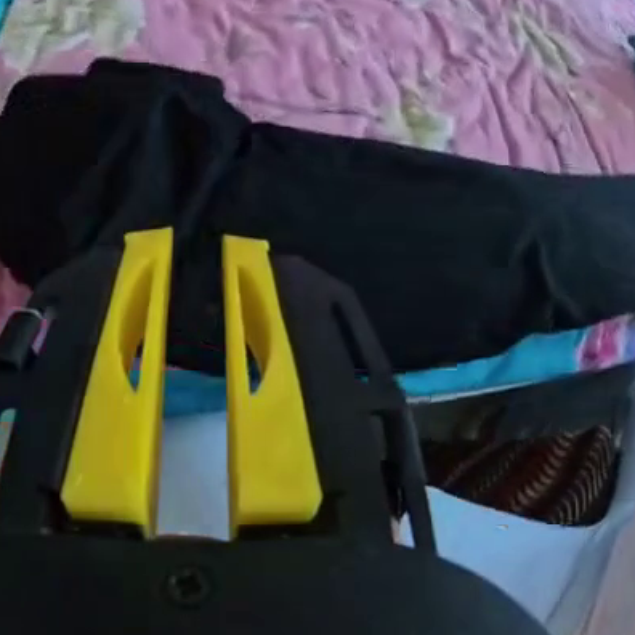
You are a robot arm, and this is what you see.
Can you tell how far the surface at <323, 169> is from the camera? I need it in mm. 437 millimetres
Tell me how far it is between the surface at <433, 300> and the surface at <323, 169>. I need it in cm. 16.7 centimetres
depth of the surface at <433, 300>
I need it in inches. 17.1 inches
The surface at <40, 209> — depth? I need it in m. 0.300 metres
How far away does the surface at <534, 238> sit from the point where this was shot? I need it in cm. 49.5 centimetres
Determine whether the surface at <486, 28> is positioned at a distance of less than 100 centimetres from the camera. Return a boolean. true
